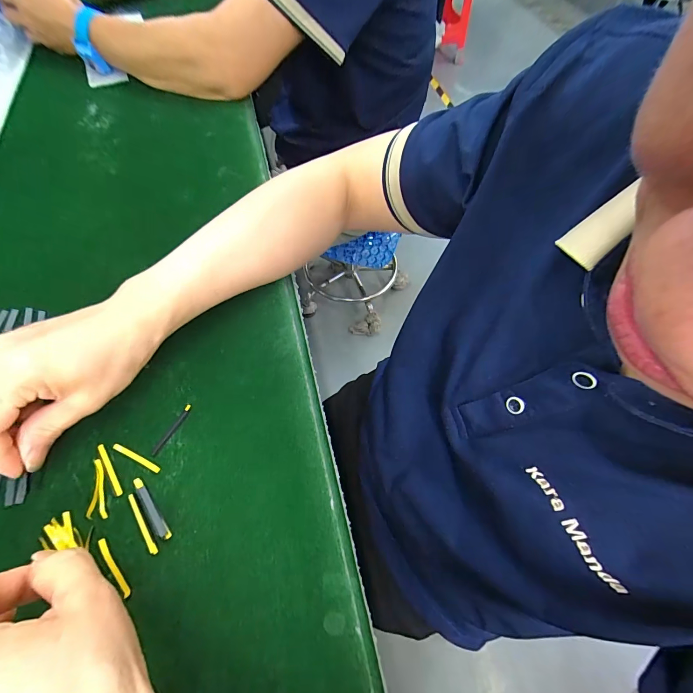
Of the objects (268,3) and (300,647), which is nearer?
(300,647)

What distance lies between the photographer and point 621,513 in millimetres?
176

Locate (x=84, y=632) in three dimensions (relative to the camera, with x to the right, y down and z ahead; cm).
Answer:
(-10.5, 11.5, 13.7)

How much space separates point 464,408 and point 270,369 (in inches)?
6.20

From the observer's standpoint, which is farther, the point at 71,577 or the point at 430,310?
the point at 430,310

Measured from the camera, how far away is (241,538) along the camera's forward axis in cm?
21.5

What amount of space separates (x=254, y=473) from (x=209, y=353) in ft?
0.34

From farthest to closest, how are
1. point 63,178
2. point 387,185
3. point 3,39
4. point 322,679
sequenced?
1. point 3,39
2. point 63,178
3. point 387,185
4. point 322,679

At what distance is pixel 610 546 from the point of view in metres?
0.18

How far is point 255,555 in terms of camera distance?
0.694 feet

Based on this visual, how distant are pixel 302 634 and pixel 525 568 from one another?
15.2 cm

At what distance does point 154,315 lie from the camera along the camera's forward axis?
0.23 metres

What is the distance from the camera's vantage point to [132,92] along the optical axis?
19.02 inches

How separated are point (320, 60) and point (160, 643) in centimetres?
66.3

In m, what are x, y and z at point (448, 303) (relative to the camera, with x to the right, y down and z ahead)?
(0.082, -0.035, 0.276)

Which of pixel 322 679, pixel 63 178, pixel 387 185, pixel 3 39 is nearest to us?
pixel 322 679

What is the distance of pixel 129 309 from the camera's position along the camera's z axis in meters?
0.23

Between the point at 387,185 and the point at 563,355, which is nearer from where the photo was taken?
the point at 563,355

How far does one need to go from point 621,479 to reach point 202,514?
0.24 meters

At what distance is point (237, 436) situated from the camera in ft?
0.81

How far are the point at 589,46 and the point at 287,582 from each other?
0.36 m

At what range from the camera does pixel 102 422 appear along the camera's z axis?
24.5 centimetres

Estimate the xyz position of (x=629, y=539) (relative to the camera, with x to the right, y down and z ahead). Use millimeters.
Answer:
(144, 98, 173)
